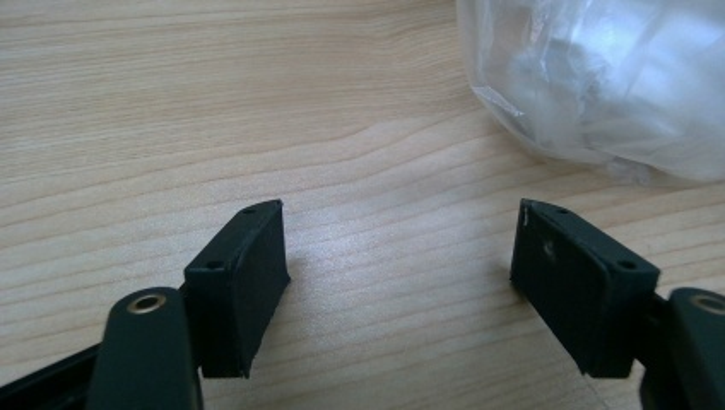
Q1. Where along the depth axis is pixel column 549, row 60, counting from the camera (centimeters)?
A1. 9.9

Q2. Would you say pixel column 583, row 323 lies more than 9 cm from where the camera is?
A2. nope

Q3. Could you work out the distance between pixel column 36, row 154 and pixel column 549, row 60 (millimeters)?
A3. 167

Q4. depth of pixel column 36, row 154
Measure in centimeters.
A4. 12.8

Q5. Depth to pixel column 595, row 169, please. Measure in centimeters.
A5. 12.5

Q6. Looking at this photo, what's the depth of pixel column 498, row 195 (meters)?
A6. 0.120

